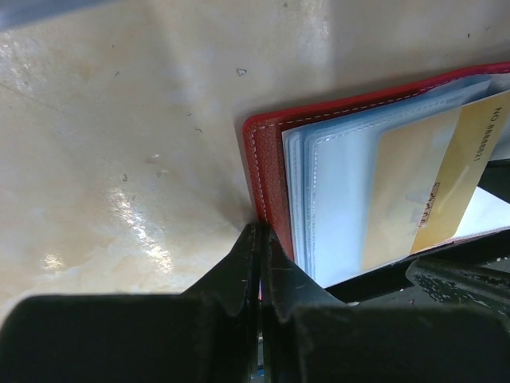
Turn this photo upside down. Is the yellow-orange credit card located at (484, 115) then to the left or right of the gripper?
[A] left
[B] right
[A]
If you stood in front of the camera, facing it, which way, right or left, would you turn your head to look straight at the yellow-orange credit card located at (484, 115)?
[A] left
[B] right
[A]
